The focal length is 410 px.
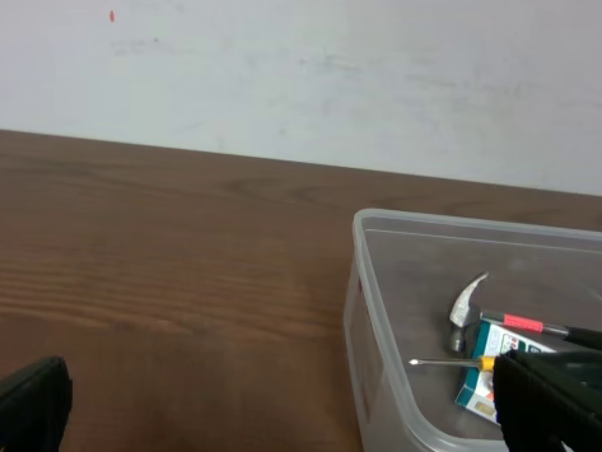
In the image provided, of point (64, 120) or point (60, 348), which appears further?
point (64, 120)

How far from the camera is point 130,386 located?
0.270 meters

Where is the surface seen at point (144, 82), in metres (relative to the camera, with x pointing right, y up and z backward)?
(-0.210, 0.193, -0.548)

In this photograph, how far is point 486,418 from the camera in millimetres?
86

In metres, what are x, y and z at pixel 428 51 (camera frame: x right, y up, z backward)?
(0.166, 0.228, -0.540)

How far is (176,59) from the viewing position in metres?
0.535

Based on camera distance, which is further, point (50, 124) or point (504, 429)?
point (50, 124)

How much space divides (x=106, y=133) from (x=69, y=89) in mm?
71

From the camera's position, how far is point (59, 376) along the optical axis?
0.258 ft

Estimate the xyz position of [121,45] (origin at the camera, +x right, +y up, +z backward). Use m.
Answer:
(-0.230, 0.231, -0.522)

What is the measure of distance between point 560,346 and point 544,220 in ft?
0.970

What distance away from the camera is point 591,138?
622 millimetres

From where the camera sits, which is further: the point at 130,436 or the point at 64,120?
the point at 64,120

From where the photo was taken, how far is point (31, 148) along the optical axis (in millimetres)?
540

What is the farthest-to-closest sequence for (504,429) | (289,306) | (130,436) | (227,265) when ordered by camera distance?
(227,265)
(289,306)
(130,436)
(504,429)

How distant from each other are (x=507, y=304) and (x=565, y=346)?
0.062 metres

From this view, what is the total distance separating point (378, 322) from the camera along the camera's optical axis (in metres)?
0.221

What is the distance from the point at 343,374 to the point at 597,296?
10.05 inches

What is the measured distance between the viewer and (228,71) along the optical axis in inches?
21.50

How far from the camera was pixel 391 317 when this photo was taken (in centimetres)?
36.4

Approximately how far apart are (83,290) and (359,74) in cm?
42.2

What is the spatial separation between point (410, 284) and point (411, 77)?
1.053ft

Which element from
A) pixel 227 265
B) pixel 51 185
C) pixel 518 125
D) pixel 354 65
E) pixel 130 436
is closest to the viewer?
pixel 130 436
